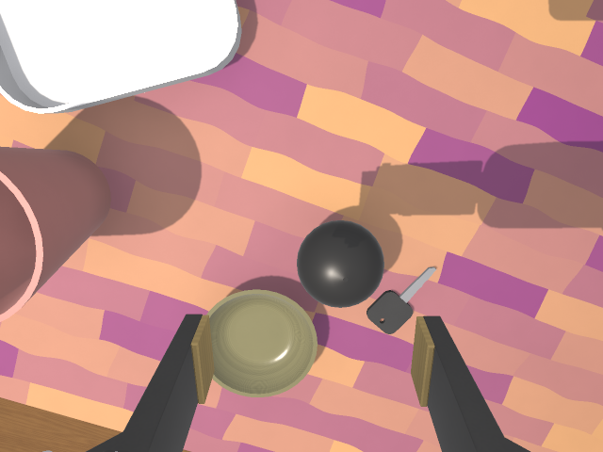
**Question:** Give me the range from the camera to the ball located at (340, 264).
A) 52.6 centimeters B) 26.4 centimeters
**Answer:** B) 26.4 centimeters

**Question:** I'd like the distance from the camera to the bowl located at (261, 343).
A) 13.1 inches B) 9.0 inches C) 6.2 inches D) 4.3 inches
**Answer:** A) 13.1 inches

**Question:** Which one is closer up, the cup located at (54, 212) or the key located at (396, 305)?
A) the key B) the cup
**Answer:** B) the cup

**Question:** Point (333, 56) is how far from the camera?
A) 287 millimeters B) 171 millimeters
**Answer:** A) 287 millimeters

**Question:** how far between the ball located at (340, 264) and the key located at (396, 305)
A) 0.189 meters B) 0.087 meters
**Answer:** B) 0.087 meters

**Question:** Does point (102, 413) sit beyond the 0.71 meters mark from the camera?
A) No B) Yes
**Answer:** A) No

